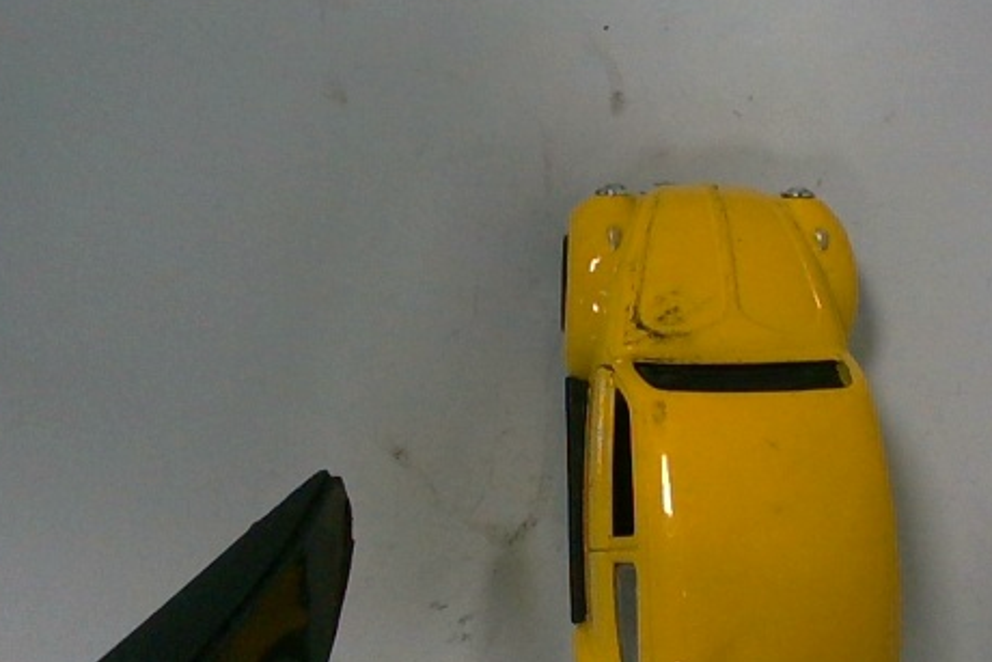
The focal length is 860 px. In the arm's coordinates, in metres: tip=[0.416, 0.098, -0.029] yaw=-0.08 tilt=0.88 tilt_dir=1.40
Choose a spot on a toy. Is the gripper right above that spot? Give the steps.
Toy: pixel (734, 572)
Going straight down, the gripper lands at: (651, 482)
Error right in the image ≈ 0.010 m
Error up in the image ≈ -0.010 m
Image right, in the arm's axes = (cos(yaw), sin(yaw)) = (cos(-0.08), sin(-0.08)) = (0.997, -0.080)
Image up, in the arm's axes = (-sin(yaw), cos(yaw)) = (0.080, 0.997)
Move = error right × image right + error up × image up = 0.010 × (0.997, -0.080) + (-0.010) × (0.080, 0.997) = (0.009, -0.011) m
Goal = tip + move = (0.416, 0.098) + (0.009, -0.011) = (0.425, 0.087) m
Distance to move = √(0.009² + (-0.011)²) = 0.014 m
Lined up (within 0.02 m)? 0.014 < 0.02, so yes
